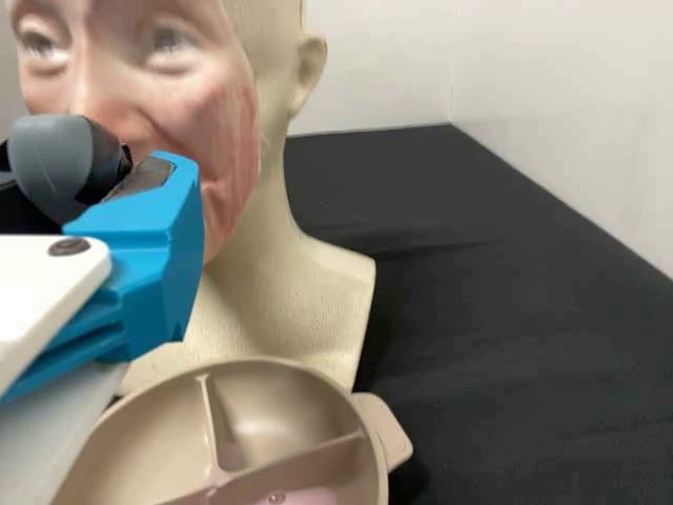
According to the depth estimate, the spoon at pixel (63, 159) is 0.090 m from the camera.
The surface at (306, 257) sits 0.343 m from the camera.
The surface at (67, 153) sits 0.090 m from the camera.
